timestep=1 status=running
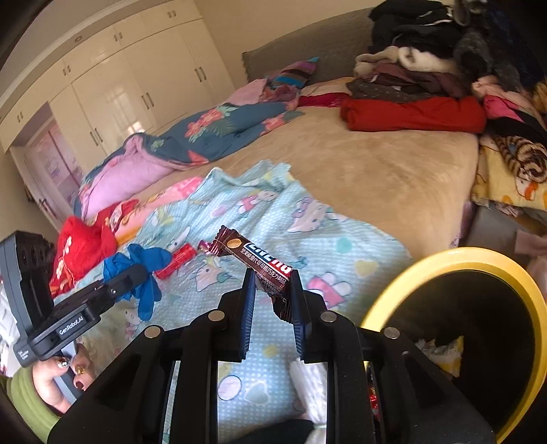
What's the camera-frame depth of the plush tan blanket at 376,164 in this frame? Around 41.6 cm.
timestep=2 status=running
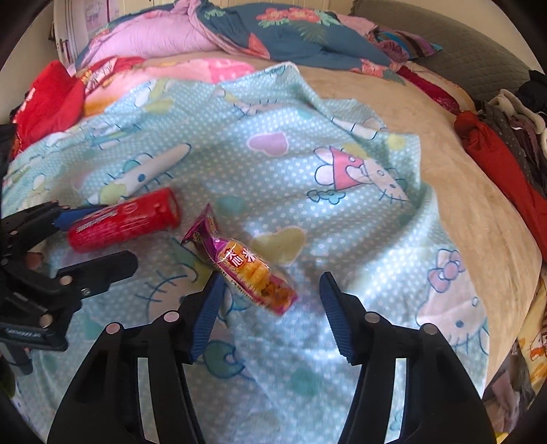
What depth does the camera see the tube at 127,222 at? Around 11.4 cm.
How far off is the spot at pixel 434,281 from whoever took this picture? Around 11.9 cm.
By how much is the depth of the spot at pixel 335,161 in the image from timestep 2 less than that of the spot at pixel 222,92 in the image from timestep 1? 231.3 cm.
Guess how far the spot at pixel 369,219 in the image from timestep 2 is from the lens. Around 14.6 cm.
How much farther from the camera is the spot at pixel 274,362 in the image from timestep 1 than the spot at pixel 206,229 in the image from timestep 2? 7.7 cm.
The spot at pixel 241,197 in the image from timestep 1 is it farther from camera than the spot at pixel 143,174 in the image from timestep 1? Nope.
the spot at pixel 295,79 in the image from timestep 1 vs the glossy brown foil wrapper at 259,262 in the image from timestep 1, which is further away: The spot at pixel 295,79 in the image from timestep 1.
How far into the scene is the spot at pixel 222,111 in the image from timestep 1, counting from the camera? Around 87.2 cm.
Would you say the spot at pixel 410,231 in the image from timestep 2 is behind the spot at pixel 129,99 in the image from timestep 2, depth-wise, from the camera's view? Nope.
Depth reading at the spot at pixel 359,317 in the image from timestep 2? Around 7.6 cm.
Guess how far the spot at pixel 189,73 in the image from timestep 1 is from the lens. Around 211.2 cm.
